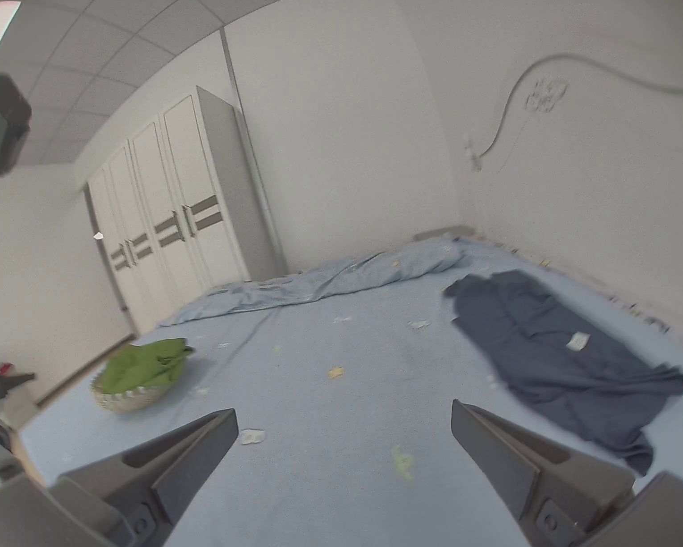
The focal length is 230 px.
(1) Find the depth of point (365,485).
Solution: About 0.7 feet.
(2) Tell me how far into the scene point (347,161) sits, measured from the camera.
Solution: About 5.8 feet.
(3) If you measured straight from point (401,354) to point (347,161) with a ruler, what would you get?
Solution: About 5.5 feet.
